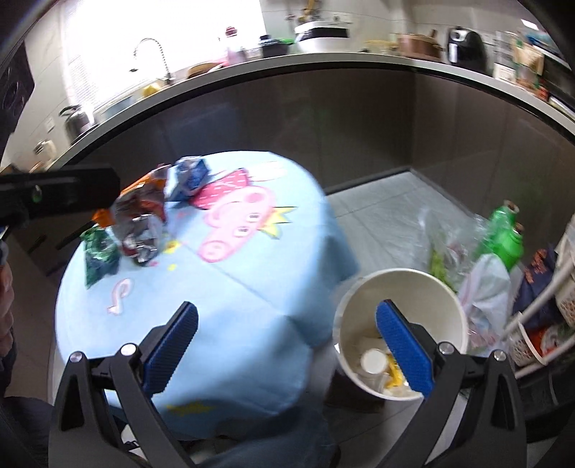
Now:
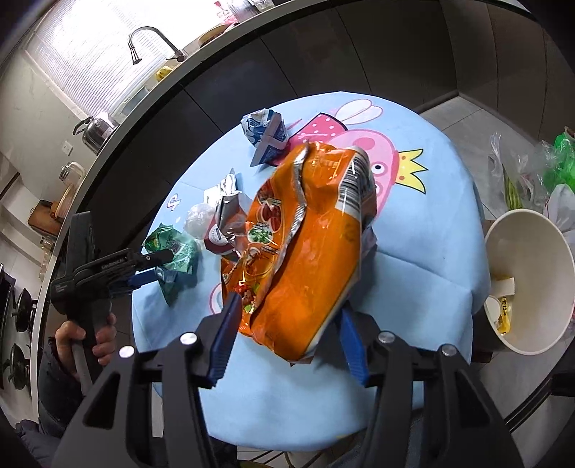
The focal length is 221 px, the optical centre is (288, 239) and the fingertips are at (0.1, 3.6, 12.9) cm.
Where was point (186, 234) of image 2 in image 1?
[113, 237]
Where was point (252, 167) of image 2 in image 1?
[168, 202]
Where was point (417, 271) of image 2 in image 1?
[244, 291]
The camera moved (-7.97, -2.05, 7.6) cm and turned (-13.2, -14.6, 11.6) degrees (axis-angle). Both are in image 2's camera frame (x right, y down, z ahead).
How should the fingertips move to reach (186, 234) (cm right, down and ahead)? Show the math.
Match in image 1: (113, 237)
Lens distortion: too large to triangulate
Estimated depth ≈ 30.9 cm
Right of the camera ≈ -15.4 cm
Down from the camera ≈ -0.7 cm
From the fingertips = (right, down, depth) - fingertips = (-15.4, -0.7, 30.9) - (0.1, 3.6, 12.9) = (-15.5, -4.3, 18.0) cm
Would closing now pinch that exact spot? no
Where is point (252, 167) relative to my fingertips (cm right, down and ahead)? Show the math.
Match in image 1: (168, 202)
Lens distortion: too large to triangulate
Estimated depth ≈ 32.8 cm
Right of the camera ≈ -5.6 cm
Down from the camera ≈ -11.2 cm
From the fingertips = (right, down, depth) - fingertips = (-5.6, -11.2, 32.8) - (0.1, 3.6, 12.9) = (-5.7, -14.8, 19.9) cm
Would closing now pinch that exact spot? no
